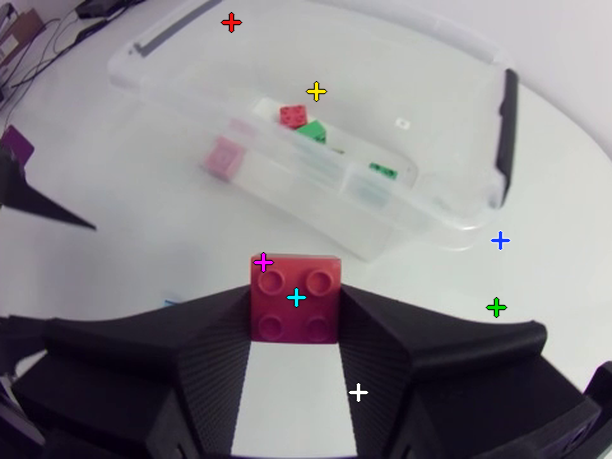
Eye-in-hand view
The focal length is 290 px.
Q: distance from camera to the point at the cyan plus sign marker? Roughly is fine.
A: The point at the cyan plus sign marker sits about 4 in away.
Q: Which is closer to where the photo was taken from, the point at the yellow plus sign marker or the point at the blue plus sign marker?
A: I'd say the point at the blue plus sign marker.
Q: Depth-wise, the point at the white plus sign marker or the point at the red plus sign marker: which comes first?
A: That's the point at the white plus sign marker.
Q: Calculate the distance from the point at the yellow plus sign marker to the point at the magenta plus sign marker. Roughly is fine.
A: Roughly 13 in.
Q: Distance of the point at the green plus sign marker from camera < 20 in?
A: yep
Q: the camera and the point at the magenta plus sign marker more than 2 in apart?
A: yep
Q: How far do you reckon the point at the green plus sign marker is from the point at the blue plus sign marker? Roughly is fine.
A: I'd say 3 in.
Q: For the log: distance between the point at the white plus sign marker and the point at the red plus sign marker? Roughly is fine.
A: Around 24 in.
